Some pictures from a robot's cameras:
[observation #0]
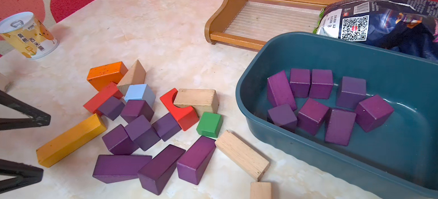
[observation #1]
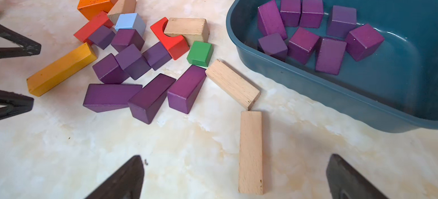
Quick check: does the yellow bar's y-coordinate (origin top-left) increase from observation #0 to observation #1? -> No
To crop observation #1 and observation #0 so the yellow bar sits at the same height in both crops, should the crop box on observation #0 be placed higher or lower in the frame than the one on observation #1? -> Lower
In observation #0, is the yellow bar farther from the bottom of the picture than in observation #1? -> No
